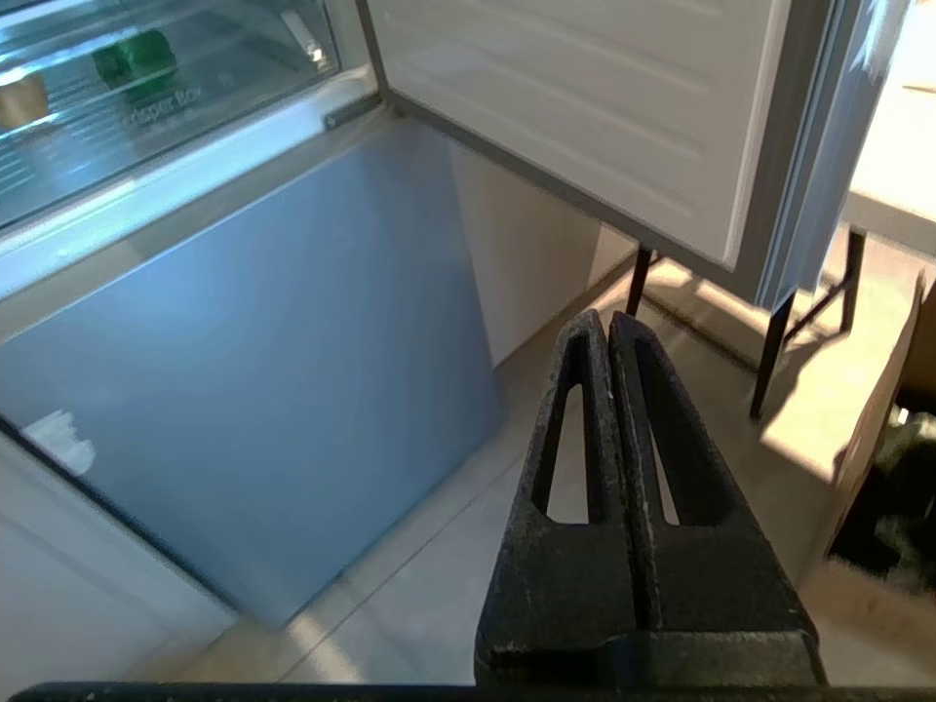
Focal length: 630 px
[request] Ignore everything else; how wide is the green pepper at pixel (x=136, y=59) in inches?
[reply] ~2.9 inches
